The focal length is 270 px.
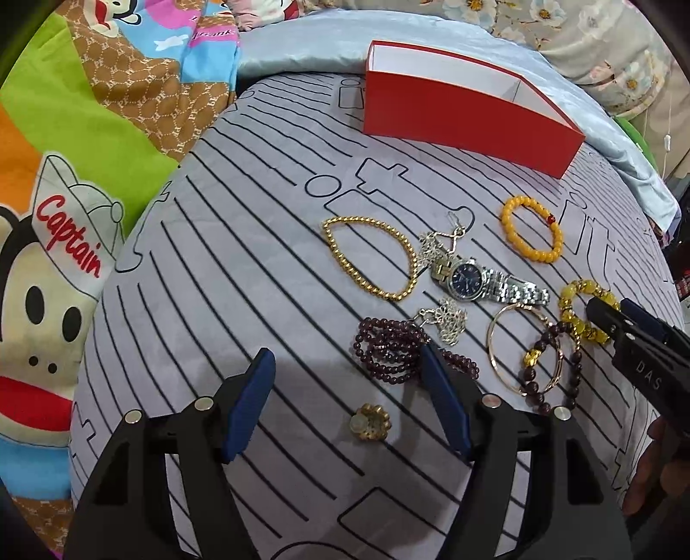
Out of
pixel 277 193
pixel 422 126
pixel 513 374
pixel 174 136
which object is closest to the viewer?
pixel 513 374

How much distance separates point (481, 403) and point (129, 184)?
29.9 centimetres

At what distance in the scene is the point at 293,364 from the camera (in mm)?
126

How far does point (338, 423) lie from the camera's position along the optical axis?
0.369ft

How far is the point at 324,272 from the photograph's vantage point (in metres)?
0.15

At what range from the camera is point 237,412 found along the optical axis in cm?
6.9

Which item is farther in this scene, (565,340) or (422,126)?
(422,126)

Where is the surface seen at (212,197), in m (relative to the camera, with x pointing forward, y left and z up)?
(0.176, 0.100, 0.063)

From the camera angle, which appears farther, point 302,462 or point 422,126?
point 422,126

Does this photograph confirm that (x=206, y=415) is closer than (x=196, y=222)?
Yes

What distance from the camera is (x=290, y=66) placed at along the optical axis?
0.959ft

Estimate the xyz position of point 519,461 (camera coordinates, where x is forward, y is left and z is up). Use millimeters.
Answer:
(96, -96, -100)

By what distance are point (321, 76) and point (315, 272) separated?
0.34 metres

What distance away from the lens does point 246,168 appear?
192mm

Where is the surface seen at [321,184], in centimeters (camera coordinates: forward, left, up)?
(18.3, 1.7, 6.9)

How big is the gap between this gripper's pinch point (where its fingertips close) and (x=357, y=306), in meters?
0.02

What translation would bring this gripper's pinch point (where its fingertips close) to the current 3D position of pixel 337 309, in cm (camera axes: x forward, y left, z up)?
(0.9, 0.4, 1.9)

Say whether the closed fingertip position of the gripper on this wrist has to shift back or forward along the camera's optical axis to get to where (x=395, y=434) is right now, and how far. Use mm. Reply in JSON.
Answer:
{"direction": "back", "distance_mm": 21}

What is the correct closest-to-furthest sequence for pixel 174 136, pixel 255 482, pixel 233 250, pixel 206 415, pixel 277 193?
pixel 206 415 < pixel 255 482 < pixel 233 250 < pixel 277 193 < pixel 174 136

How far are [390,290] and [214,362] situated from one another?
0.10 meters

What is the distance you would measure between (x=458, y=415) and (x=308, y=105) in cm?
30.9

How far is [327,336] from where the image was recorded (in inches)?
5.23

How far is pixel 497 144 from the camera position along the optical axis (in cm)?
20.0

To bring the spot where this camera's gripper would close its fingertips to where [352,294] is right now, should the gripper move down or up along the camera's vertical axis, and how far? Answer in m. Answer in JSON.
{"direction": "up", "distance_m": 0.027}

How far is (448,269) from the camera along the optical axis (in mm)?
144

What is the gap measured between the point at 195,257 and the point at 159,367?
73mm

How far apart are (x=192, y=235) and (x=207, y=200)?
3.4cm
